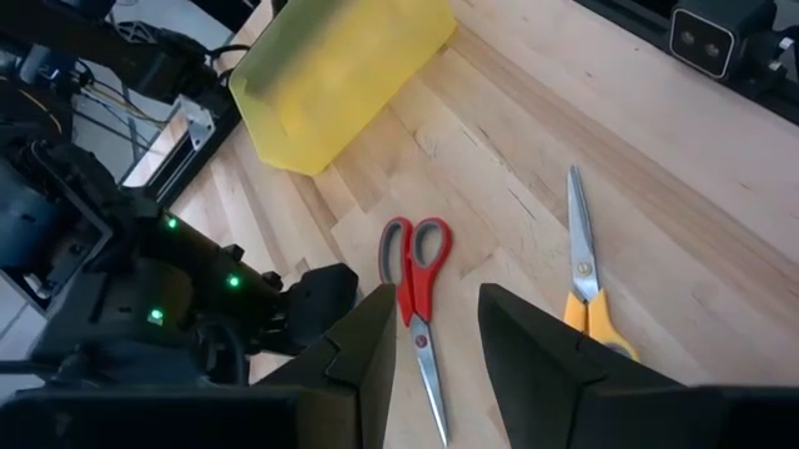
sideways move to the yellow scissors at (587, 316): Right by 11.6 cm
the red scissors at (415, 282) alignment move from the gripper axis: Left by 0.1 cm and down by 11.0 cm
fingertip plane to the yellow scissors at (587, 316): 14.4 cm
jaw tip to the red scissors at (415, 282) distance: 24.7 cm
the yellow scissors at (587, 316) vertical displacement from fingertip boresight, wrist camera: Down by 9.6 cm
